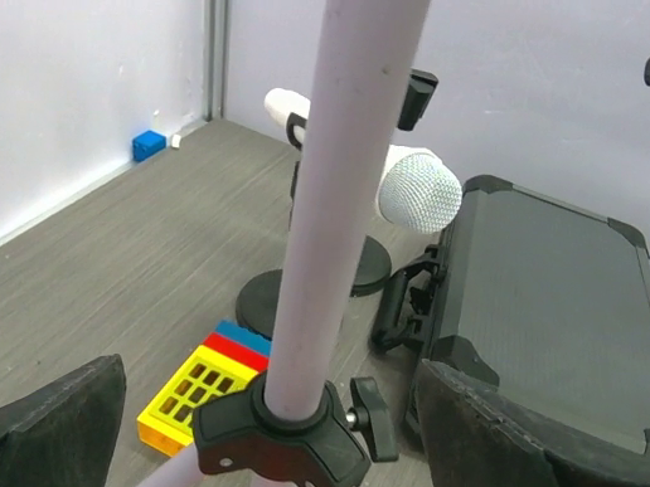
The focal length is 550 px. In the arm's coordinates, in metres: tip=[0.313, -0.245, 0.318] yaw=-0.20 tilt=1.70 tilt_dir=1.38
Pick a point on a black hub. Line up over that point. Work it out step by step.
Black hub: at (284, 434)
Where the gripper would land: (257, 473)
Gap right in the picture: about 0.009 m
Gap up in the picture: about 0.007 m
Picture right, in the arm's axes = (cos(yaw), sin(yaw)) = (cos(-0.20), sin(-0.20)) = (0.980, -0.199)
Picture up, in the arm's axes = (-sin(yaw), cos(yaw)) = (0.199, 0.980)
Move = gap right * picture right + gap up * picture up = 0.009 * (0.980, -0.199) + 0.007 * (0.199, 0.980) = (0.010, 0.005) m
New position = tip + move = (0.313, -0.245) + (0.010, 0.005) = (0.323, -0.240) m
Length of the move = sqrt(0.010^2 + 0.005^2) = 0.011 m
Lined up already (within 0.02 m)? 0.011 < 0.02, so yes
